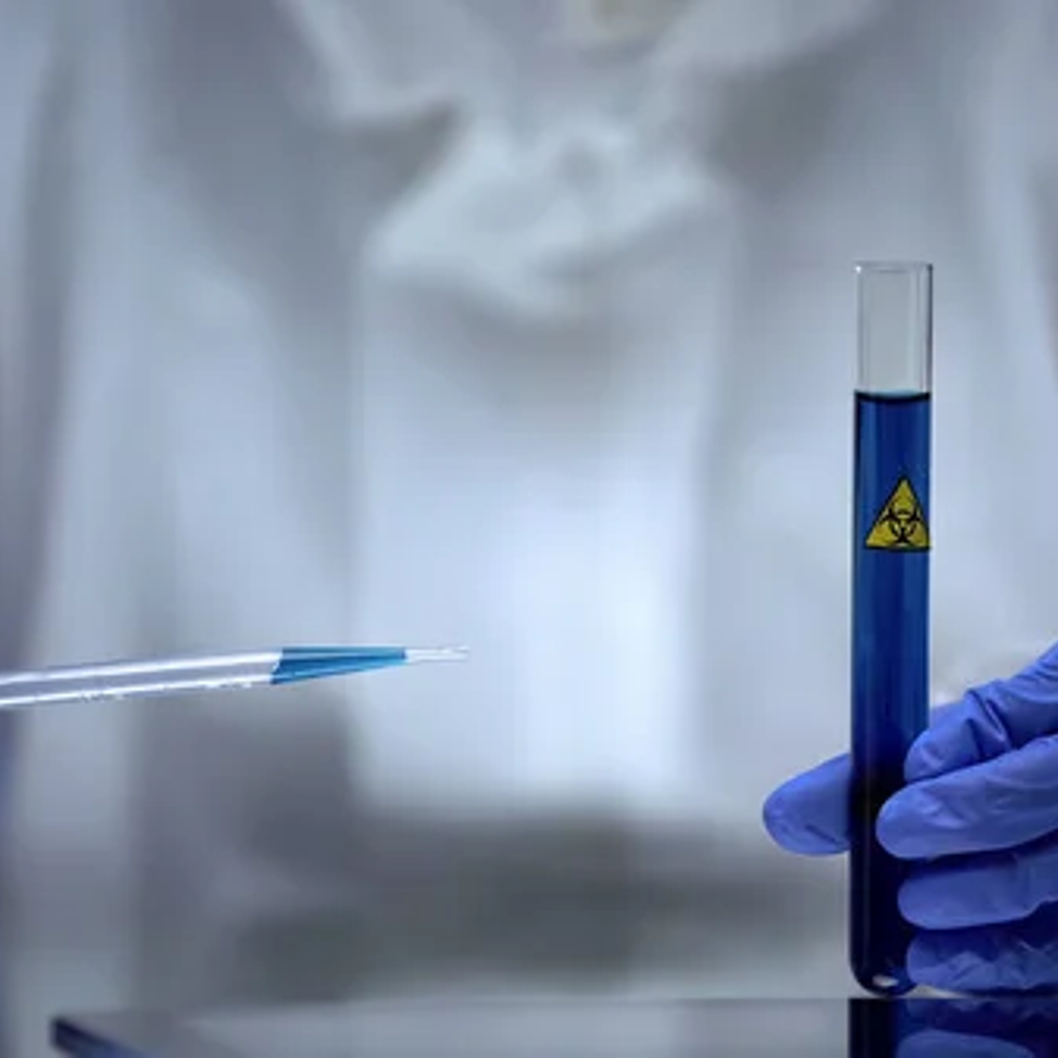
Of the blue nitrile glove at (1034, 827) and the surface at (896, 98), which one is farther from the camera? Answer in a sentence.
Out of the surface at (896, 98) and the blue nitrile glove at (1034, 827), the one further from the camera is the surface at (896, 98).

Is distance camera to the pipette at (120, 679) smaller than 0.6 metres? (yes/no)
No.

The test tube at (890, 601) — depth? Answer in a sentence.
Relative to the camera, the test tube at (890, 601) sits at a depth of 85.1 centimetres.

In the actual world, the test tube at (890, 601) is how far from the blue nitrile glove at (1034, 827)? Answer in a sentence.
The blue nitrile glove at (1034, 827) lies at a distance from the test tube at (890, 601) of about 6.9 centimetres.

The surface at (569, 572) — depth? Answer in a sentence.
In this image, the depth of the surface at (569, 572) is roughly 106.4 centimetres.

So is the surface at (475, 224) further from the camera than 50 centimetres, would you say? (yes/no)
Yes.

